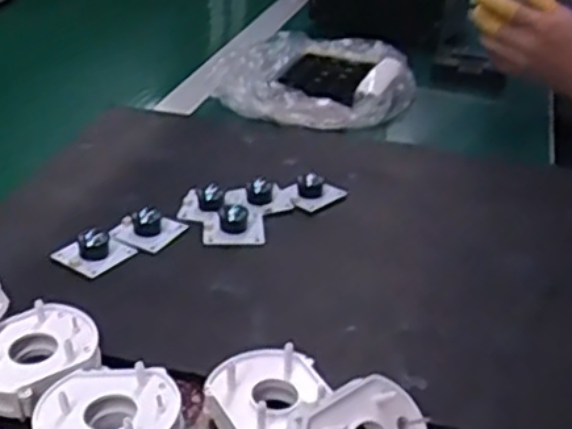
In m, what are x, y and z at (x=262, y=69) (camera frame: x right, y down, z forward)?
(-0.026, -0.158, 0.887)

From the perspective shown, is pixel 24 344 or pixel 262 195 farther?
pixel 262 195

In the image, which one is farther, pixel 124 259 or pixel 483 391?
pixel 124 259

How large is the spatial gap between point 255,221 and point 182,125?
218mm

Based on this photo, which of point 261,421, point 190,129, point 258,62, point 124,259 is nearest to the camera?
point 261,421

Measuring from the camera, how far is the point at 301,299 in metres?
0.54

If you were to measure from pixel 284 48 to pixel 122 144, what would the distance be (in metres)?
0.28

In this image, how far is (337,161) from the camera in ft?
2.38

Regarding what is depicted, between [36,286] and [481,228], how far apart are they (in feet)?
1.11

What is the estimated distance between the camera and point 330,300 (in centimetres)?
54.1

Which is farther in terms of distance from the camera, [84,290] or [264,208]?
[264,208]

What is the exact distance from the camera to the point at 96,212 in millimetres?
635

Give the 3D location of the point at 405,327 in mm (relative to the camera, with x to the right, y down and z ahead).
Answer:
(76, 71, 520)

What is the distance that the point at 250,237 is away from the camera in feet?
1.96

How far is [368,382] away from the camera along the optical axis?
404 mm

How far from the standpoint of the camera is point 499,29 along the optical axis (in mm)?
857

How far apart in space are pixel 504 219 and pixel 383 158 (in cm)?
12.7

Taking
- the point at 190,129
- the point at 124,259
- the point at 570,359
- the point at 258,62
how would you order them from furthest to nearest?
the point at 258,62
the point at 190,129
the point at 124,259
the point at 570,359

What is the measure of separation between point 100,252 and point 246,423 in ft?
0.67

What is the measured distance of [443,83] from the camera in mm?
944

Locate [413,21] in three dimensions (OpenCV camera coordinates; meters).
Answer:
(0.159, -0.240, 1.022)

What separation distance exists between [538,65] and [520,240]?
33.6cm

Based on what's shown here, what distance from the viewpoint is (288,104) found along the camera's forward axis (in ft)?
2.61
